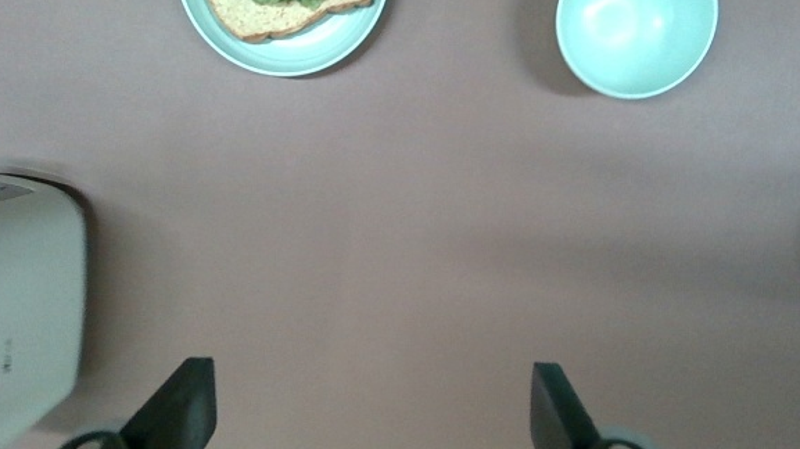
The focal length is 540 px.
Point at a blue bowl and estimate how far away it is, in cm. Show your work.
Location: (635, 24)
Opposite edges: (556, 15), (717, 15)
Span in the image = 717 − 556 = 161 px
True span ≈ 13.7 cm
Depth = focal length × true span / span in the image = 540 × 13.7 / 161 = 46.0 cm
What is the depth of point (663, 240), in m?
0.540
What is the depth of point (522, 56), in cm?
51.6
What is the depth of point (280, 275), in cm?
56.5
